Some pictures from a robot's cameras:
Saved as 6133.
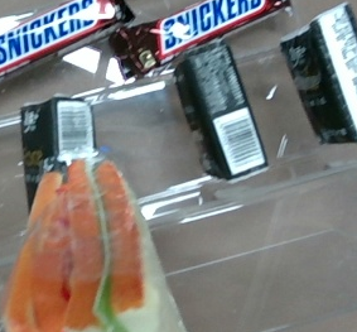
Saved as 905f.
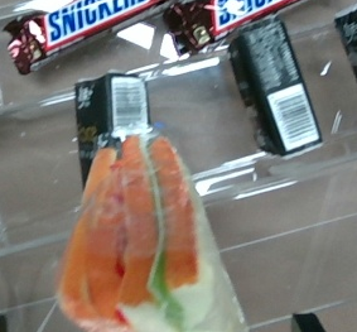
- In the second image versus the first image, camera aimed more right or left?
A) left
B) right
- A
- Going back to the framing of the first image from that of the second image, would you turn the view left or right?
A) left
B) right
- B
